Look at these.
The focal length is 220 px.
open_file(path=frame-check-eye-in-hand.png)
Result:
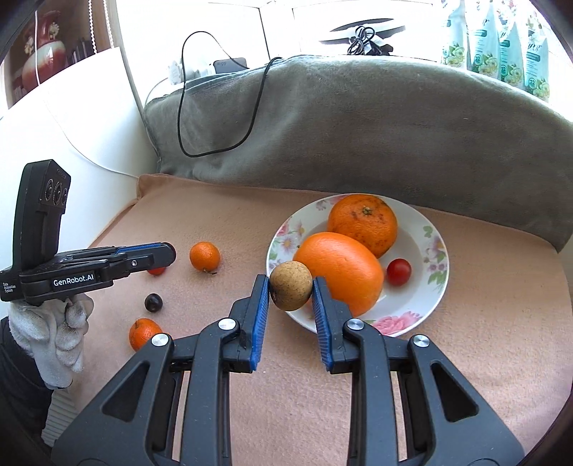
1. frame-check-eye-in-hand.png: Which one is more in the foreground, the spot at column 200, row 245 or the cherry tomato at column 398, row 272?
The cherry tomato at column 398, row 272.
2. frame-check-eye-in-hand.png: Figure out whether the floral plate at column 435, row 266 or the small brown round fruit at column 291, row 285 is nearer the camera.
The small brown round fruit.
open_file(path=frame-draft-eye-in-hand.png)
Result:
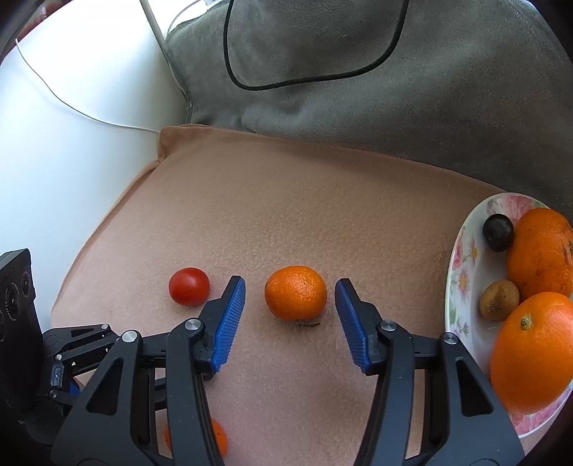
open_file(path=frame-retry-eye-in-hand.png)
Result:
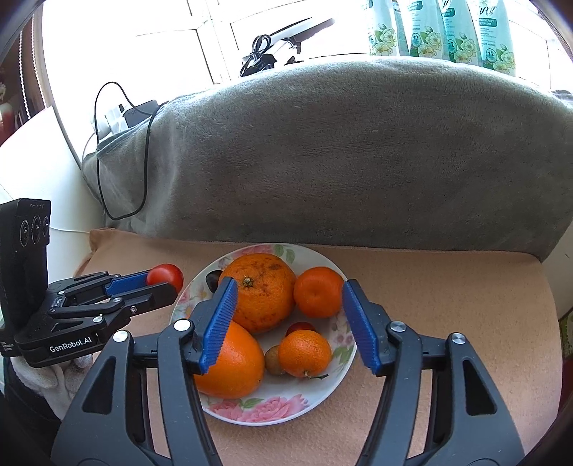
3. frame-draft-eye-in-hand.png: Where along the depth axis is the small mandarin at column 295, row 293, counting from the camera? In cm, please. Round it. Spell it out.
Eleven centimetres.
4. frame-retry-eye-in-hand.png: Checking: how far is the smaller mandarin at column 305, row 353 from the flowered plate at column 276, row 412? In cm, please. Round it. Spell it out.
Five centimetres.
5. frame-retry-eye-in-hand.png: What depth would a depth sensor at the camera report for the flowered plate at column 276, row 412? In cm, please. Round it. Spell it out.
Eleven centimetres.
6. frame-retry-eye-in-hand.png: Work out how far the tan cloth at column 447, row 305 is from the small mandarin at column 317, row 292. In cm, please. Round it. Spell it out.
Thirteen centimetres.
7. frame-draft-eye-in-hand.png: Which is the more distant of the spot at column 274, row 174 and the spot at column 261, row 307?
The spot at column 274, row 174.
